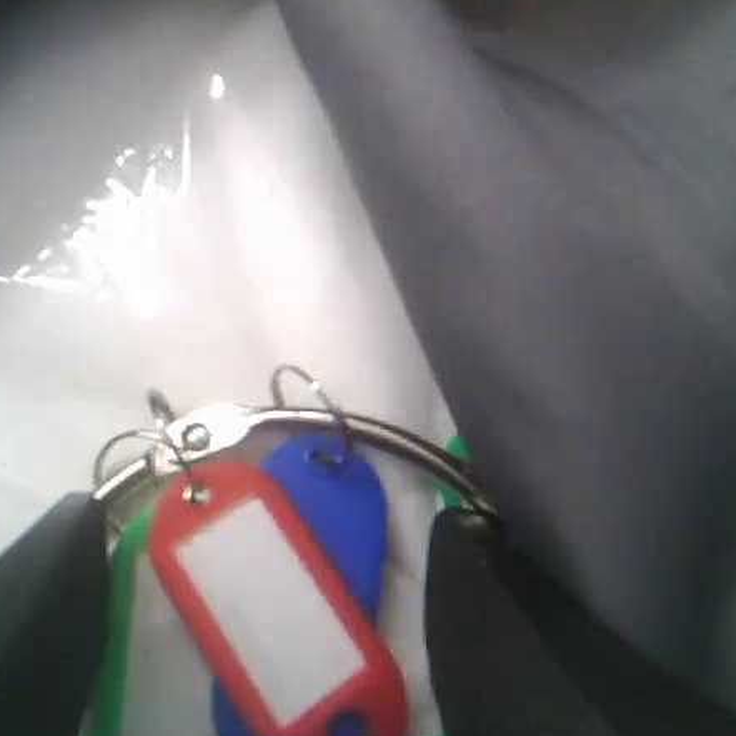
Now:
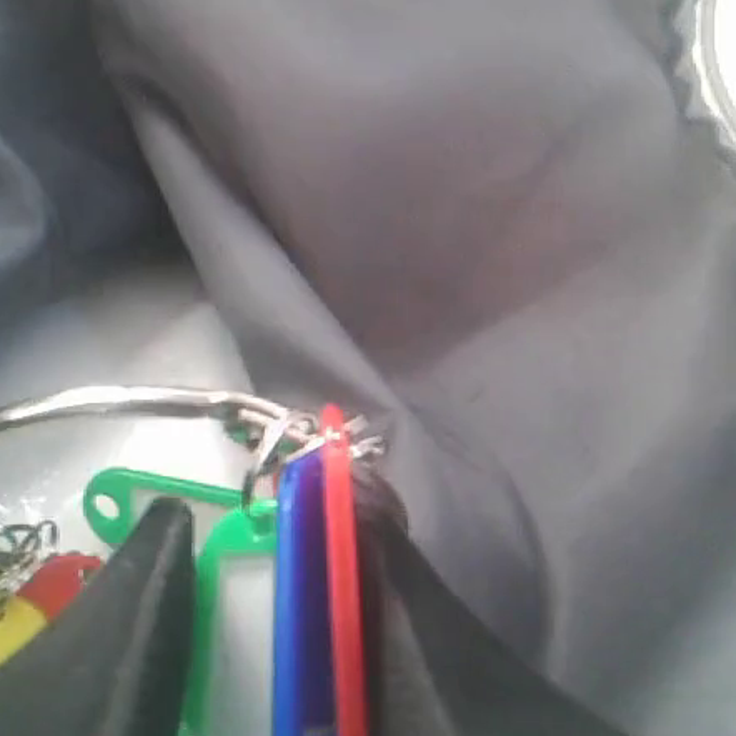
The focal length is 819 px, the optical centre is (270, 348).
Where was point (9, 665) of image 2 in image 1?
on the gripper
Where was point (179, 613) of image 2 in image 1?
on the gripper
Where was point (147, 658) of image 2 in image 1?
on the gripper
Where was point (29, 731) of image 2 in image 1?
on the gripper
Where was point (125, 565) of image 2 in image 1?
on the gripper
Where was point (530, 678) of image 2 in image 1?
on the gripper
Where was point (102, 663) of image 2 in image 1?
on the gripper
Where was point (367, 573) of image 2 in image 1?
on the gripper
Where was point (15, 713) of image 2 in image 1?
on the gripper
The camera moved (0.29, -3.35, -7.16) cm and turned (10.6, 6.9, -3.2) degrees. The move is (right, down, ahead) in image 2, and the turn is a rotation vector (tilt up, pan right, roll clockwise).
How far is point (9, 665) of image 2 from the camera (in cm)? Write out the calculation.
Same point in image 1: it moves with the camera, so can't triangulate
Depth ≈ 7.5 cm
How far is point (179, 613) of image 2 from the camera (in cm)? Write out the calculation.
Same point in image 1: it moves with the camera, so can't triangulate
Depth ≈ 10.2 cm
